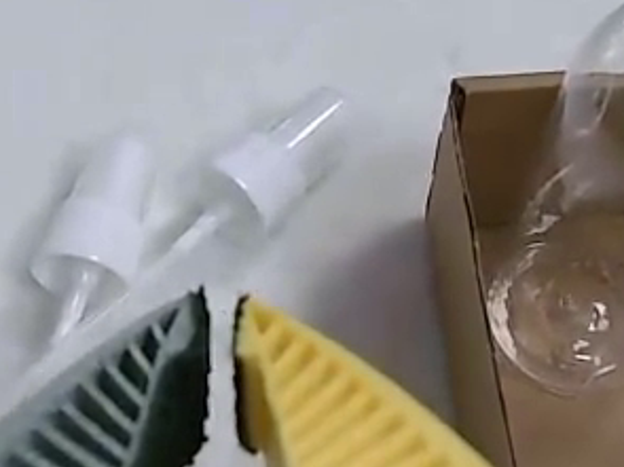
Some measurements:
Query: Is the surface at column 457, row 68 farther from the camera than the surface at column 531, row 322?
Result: yes
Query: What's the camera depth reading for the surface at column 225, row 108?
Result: 271 millimeters
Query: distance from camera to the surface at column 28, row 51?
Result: 282 millimeters
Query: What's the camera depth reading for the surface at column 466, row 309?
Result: 199 millimeters
